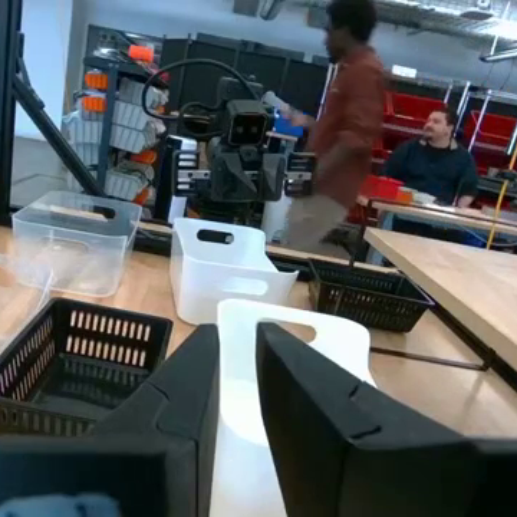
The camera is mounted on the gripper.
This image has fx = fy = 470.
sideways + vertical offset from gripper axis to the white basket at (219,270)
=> Right 2.1 cm; down 13.3 cm.
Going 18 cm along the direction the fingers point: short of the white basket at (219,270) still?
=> Yes.
